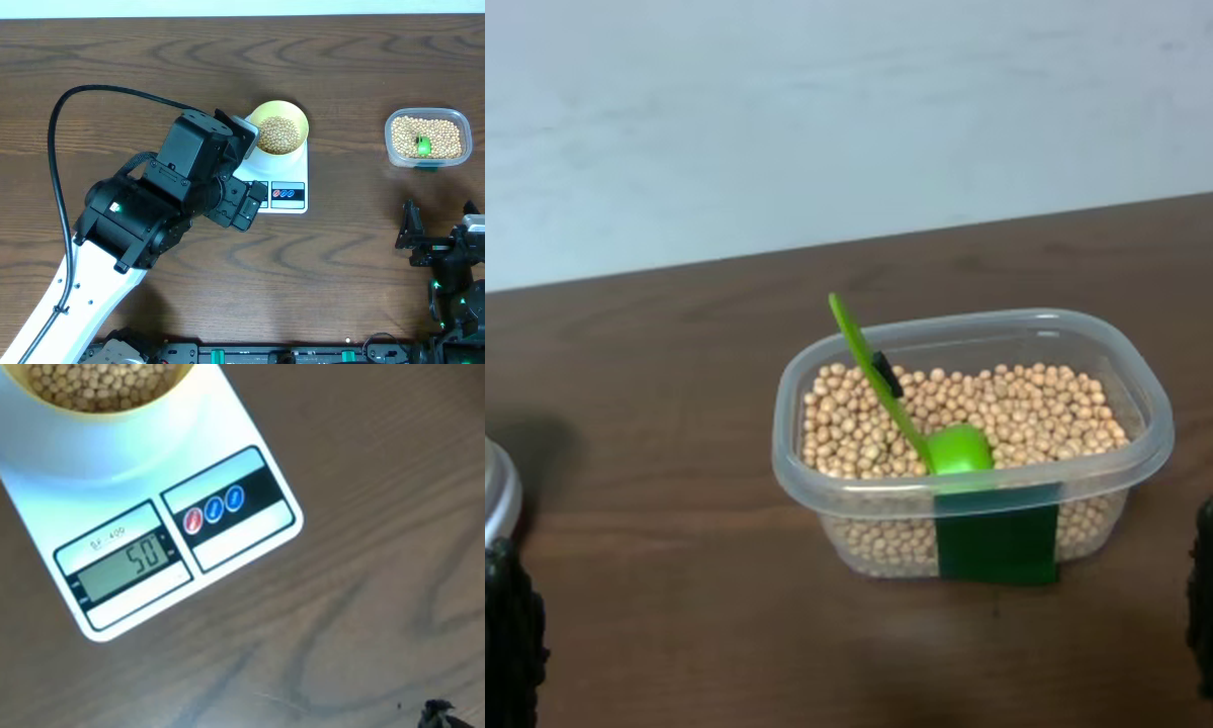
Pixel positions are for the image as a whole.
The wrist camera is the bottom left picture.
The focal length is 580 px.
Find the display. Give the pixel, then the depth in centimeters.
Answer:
(126, 556), 33.6 centimeters

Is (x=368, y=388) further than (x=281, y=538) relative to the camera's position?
Yes

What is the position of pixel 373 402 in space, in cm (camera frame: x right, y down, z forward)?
(8.5, -9.6, 40.3)

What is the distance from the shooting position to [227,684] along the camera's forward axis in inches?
13.94

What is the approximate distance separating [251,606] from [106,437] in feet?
0.447

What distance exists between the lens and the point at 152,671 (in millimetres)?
346

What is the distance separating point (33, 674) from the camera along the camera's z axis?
1.089 ft

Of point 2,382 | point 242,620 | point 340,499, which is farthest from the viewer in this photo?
point 340,499

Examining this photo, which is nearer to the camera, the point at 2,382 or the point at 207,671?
the point at 2,382

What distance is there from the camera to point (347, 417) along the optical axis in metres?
0.397

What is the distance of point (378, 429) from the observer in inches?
15.76

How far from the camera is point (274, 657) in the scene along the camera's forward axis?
14.26 inches

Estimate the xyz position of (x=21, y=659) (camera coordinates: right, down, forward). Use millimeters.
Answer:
(-133, 69, 332)

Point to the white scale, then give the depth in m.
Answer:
(257, 464), 0.358 m

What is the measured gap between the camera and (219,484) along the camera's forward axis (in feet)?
1.156

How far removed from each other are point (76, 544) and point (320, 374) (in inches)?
7.84

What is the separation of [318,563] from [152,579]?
0.108m

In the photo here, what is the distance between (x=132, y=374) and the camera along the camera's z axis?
0.321 metres

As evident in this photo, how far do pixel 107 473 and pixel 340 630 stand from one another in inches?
6.82
